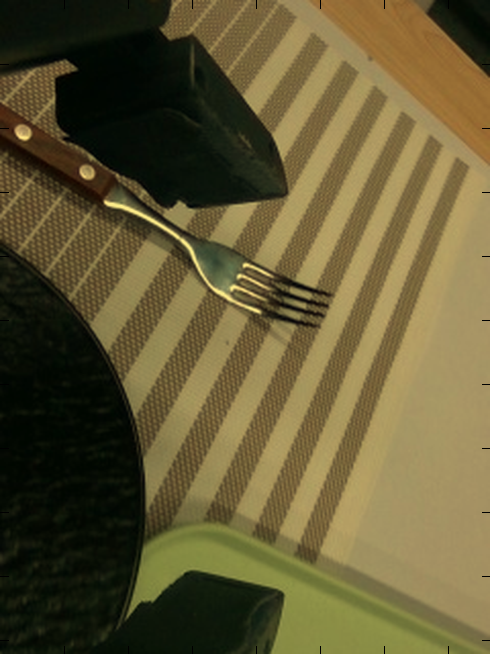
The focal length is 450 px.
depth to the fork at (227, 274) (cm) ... 20.7
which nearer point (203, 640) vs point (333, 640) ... point (203, 640)
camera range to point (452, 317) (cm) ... 25.7
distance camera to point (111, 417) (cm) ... 15.6
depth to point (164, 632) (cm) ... 7.9
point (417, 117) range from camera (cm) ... 28.5
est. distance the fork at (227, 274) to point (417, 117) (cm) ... 17.5
